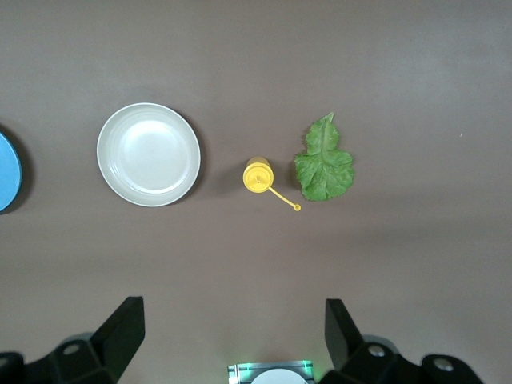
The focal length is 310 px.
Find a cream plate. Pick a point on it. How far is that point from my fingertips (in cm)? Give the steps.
Where the fingertips would meet: at (237, 306), depth ≈ 16.4 cm
Cream plate: at (148, 154), depth ≈ 60.7 cm
Forward = object depth − fingertip depth = 60.7 − 16.4 = 44.3 cm
Right of the fingertips ≈ -20.5 cm
Down from the fingertips ≈ -13.7 cm
Total distance = √(forward² + right² + down²) = √(44.3² + (-20.5)² + (-13.7)²) = 50.7 cm
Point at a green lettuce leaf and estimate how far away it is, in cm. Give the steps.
Location: (324, 162)
Opposite edges: (307, 131), (336, 197)
Span in pixels = √((336 − 307)² + (197 − 131)²) = 72 px
Physical span ≈ 14.5 cm
Distance from the camera = focal length × physical span ÷ span in pixels = 310 × 14.5 ÷ 72 = 62.4 cm
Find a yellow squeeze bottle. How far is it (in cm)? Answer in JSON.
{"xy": [258, 175], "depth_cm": 47.0}
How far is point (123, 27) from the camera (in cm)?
56.6
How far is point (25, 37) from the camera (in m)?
0.569
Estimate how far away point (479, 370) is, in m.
0.719
